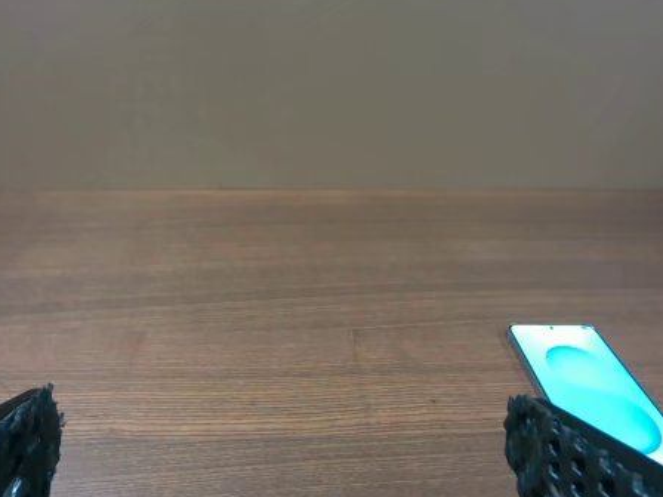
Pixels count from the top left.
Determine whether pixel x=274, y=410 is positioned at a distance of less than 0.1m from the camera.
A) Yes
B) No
B) No
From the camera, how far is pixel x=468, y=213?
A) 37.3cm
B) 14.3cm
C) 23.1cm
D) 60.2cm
D) 60.2cm
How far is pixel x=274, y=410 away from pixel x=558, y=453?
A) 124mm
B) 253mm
B) 253mm
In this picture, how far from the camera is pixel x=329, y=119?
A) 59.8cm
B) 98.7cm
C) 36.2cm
A) 59.8cm
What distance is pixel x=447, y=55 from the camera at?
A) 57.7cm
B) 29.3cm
A) 57.7cm
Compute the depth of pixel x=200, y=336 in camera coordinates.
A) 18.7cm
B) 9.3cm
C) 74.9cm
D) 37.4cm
D) 37.4cm
